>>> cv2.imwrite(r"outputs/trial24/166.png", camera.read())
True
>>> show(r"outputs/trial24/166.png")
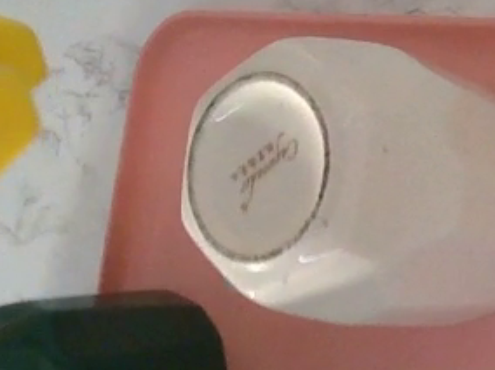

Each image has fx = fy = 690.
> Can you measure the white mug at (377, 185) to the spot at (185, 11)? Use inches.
9.2
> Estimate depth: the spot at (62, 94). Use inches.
16.9
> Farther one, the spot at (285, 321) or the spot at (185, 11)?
spot at (185, 11)
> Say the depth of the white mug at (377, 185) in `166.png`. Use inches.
6.0
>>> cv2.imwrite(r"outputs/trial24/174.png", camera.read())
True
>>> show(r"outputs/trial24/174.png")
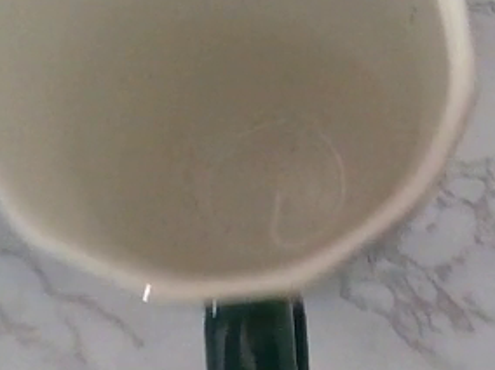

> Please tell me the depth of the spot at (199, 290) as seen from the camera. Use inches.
4.1
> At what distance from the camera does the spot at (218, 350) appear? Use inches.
4.4
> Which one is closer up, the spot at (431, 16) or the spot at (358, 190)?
spot at (431, 16)
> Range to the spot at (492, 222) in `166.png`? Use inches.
7.2
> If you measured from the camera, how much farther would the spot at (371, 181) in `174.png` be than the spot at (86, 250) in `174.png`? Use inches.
3.8
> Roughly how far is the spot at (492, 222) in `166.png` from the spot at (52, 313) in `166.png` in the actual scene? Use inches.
6.9
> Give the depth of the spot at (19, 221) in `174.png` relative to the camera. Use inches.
4.2
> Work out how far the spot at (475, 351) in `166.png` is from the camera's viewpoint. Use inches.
9.3
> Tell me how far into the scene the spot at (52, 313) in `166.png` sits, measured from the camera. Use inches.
10.8
